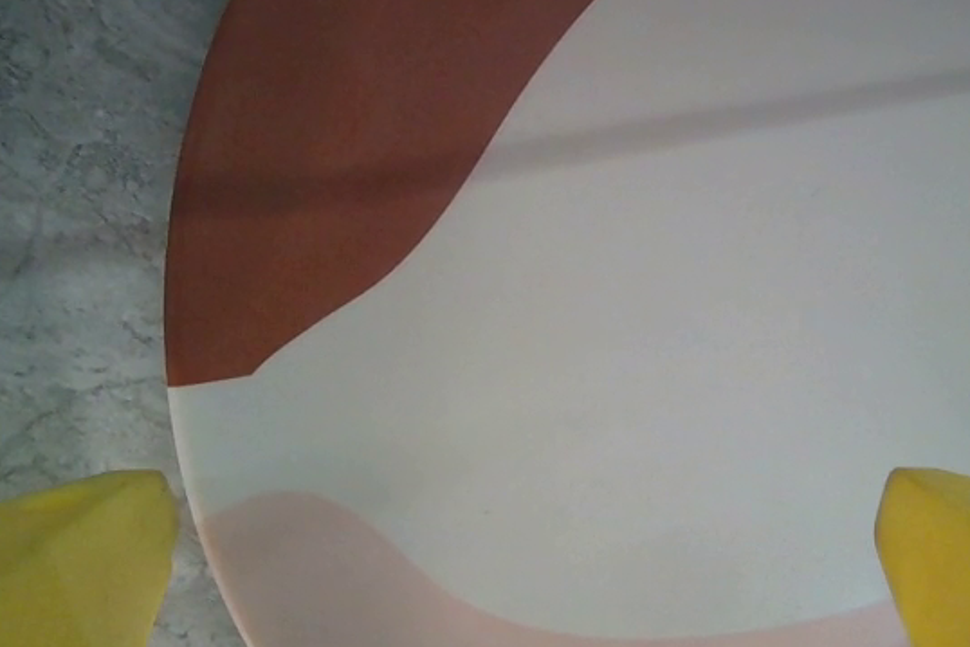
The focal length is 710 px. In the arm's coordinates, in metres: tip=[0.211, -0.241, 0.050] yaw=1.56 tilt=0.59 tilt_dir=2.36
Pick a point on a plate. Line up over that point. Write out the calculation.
Plate: at (651, 262)
Going straight down, the gripper lands at: (438, 434)
Gap right in the image ≈ 0.045 m
Gap up in the image ≈ 0.030 m
Image right, in the arm's axes = (cos(yaw), sin(yaw)) = (cos(1.56), sin(1.56)) = (0.011, 1.000)
Image up, in the arm's axes = (-sin(yaw), cos(yaw)) = (-1.000, 0.011)
Move = gap right × image right + gap up × image up = 0.045 × (0.011, 1.000) + 0.030 × (-1.000, 0.011) = (-0.030, 0.045) m
Target = tip + move = (0.211, -0.241) + (-0.030, 0.045) = (0.181, -0.196) m
Length of the move = √((-0.030)² + 0.045²) = 0.054 m
Lined up to begin with (within 0.02 m)? 0.054 ≥ 0.02, so no
